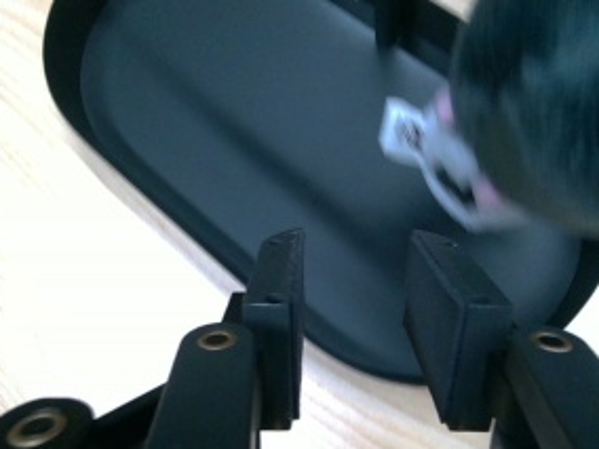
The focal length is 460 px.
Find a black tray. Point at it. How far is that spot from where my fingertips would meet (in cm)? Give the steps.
Where the fingertips would meet: pixel (353, 279), depth ~ 11.2 cm
Black tray: pixel (224, 93), depth ~ 24.4 cm
Forward = object depth - fingertip depth = 24.4 - 11.2 = 13.2 cm
Right of the fingertips ~ -5.8 cm
Down from the fingertips ~ -9.1 cm
Total distance = sqrt(forward**2 + right**2 + down**2) = sqrt(13.2**2 + (-5.8)**2 + (-9.1)**2) = 17.0 cm
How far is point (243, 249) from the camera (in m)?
0.23
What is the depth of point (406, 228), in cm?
21.9
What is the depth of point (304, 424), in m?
0.21
